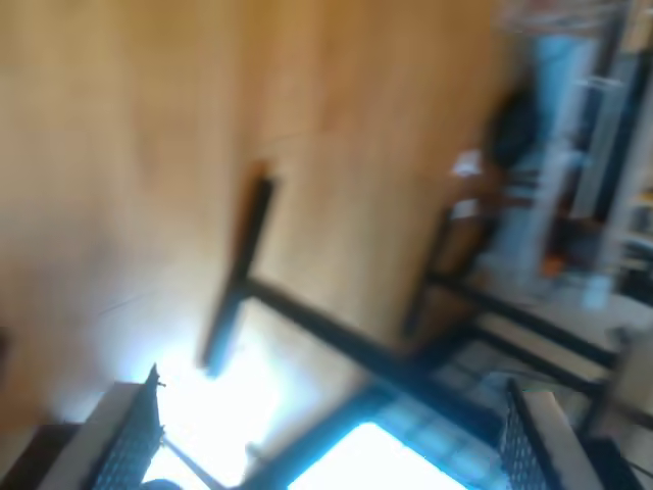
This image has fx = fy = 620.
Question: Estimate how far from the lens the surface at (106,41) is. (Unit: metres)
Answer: 0.37

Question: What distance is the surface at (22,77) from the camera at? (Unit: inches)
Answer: 13

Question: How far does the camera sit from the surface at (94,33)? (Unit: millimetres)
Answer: 358

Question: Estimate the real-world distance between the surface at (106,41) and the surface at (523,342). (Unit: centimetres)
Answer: 179

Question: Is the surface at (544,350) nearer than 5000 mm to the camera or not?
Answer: Yes.

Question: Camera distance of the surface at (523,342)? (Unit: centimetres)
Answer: 195

